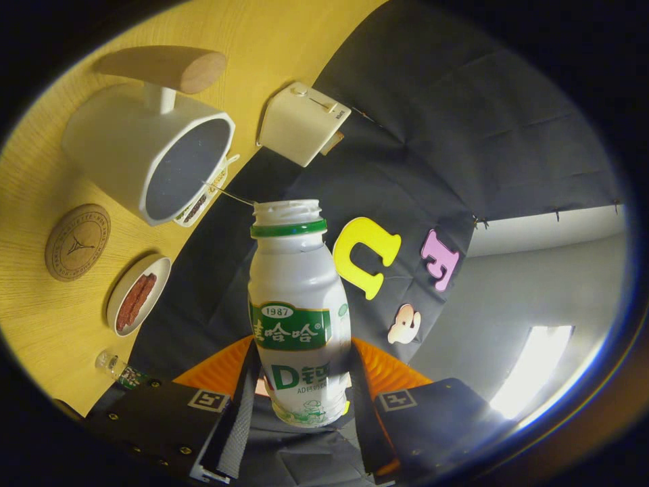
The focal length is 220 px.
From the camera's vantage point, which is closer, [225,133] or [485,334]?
[225,133]

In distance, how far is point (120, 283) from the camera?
0.704 ft

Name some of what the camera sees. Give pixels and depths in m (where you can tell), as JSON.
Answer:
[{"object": "yellow wooden table", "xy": [24, 202]}, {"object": "white cup", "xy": [149, 159], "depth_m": 0.053}, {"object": "round cork coaster", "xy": [78, 243]}, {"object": "small white dish", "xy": [138, 295]}, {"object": "cream-coloured box", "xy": [302, 122], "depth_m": 0.412}, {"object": "bottle", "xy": [296, 317], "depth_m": 0.097}]

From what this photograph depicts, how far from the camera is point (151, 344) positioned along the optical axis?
0.556 meters

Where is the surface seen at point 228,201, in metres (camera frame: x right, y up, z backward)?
(-0.339, 0.174, -0.730)

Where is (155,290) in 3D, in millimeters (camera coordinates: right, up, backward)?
(-350, -110, -353)

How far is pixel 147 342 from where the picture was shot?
550mm

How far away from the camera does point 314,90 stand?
40.4cm

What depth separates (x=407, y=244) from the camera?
108.7 cm

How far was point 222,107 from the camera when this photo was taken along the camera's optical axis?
0.253m

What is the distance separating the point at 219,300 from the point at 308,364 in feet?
2.337

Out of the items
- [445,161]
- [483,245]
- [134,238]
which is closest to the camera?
[134,238]

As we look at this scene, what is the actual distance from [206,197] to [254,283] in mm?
428

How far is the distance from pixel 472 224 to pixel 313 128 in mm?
1488

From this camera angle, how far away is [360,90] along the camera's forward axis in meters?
0.814

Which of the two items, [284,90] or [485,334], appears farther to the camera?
[485,334]

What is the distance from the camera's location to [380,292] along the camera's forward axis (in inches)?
39.16

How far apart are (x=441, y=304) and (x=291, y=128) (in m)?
1.342
